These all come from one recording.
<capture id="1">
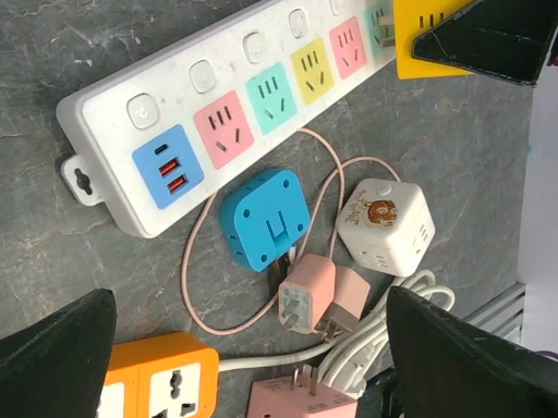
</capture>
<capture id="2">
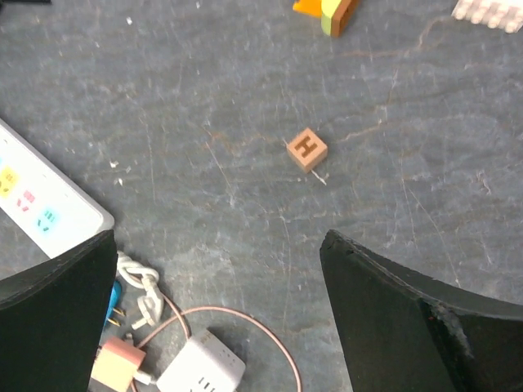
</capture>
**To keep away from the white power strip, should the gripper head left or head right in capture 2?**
Right.

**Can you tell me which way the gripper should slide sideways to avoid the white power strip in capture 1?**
Right.

